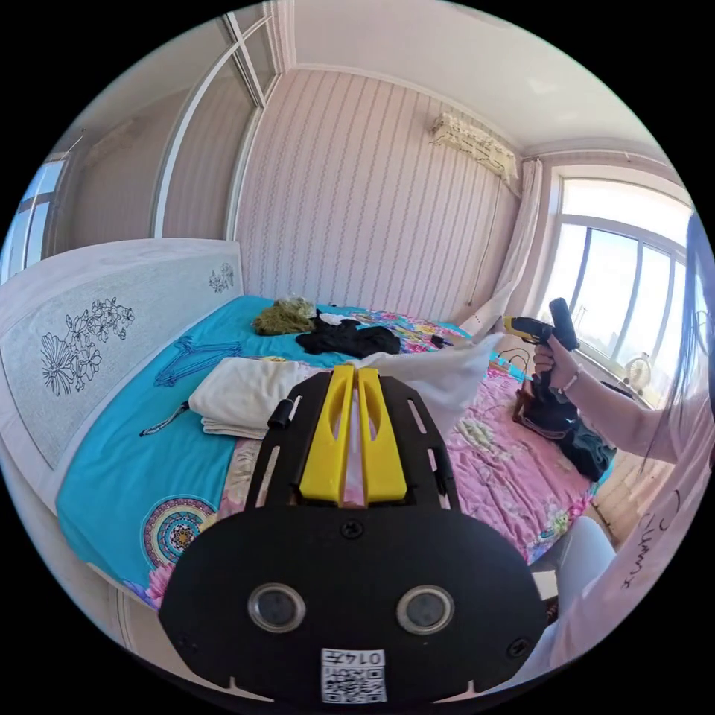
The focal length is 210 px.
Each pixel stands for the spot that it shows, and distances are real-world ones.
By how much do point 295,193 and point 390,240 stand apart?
3.523 feet

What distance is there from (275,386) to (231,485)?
0.322m

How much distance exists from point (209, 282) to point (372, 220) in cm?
158.8

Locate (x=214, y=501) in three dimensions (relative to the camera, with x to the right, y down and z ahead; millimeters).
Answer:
(-362, 336, 371)

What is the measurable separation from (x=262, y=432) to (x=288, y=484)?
0.595m

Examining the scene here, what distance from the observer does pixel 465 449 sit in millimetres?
708

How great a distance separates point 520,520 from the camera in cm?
43.9

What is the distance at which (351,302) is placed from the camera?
2223 millimetres

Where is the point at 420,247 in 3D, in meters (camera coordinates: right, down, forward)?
(0.638, -1.269, 2.035)

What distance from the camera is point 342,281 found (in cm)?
208.8

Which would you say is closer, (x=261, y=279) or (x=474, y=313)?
(x=261, y=279)

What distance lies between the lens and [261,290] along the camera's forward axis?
6.387 feet

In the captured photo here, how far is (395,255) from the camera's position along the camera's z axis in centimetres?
204.2

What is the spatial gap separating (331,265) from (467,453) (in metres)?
1.986

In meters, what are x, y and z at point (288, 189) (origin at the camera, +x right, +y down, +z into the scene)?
(-0.695, -1.654, 1.508)

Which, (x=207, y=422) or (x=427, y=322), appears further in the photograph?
(x=427, y=322)

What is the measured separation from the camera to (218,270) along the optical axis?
4.236 ft

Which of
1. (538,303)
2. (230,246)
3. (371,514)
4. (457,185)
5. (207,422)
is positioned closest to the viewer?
(371,514)

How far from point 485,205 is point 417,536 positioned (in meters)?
3.035

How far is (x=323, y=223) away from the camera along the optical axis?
175.4 cm

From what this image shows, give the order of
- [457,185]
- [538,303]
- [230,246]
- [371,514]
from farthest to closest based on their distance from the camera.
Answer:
[538,303] > [457,185] > [230,246] > [371,514]

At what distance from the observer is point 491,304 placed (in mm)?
2283
